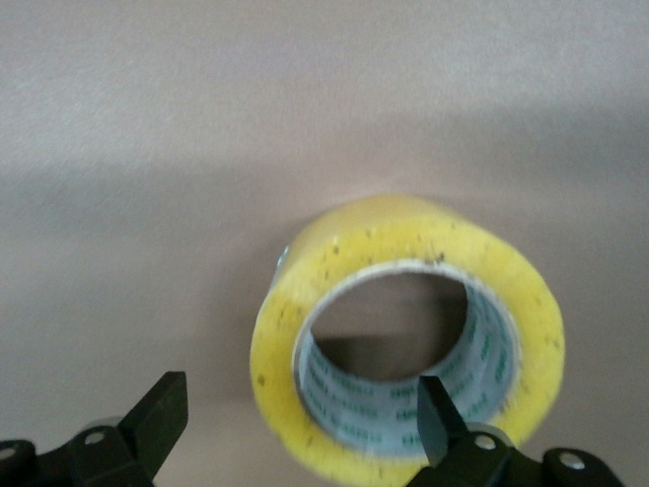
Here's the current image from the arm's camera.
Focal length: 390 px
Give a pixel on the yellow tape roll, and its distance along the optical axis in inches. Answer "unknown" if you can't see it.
278,345, 5.0 inches
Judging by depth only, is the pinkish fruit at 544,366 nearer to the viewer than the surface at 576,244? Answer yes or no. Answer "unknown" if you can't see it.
unknown
